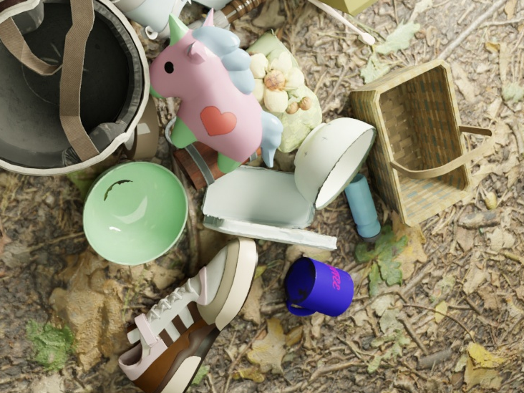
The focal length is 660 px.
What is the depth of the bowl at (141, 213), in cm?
93.8
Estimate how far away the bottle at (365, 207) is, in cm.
112.2
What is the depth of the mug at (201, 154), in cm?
97.0
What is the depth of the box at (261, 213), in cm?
101.6
